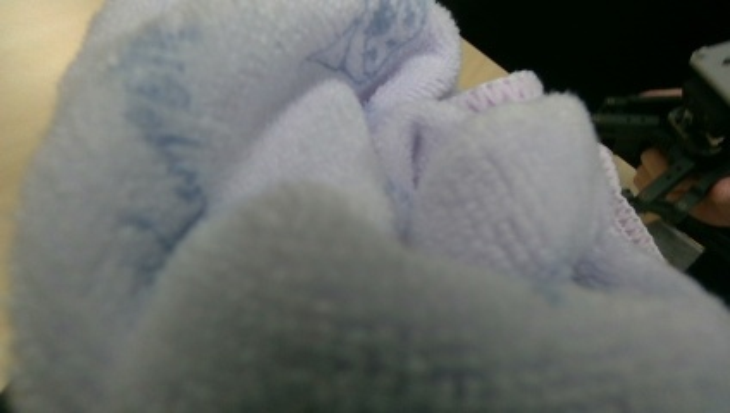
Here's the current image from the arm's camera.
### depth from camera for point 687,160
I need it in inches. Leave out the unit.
9.9

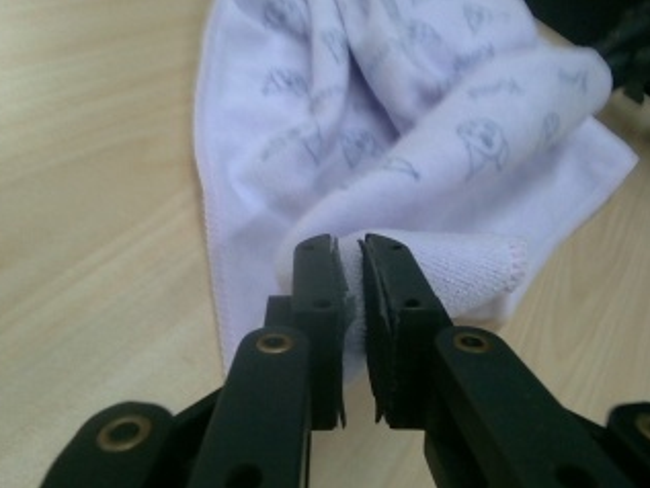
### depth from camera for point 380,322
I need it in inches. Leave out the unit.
3.3

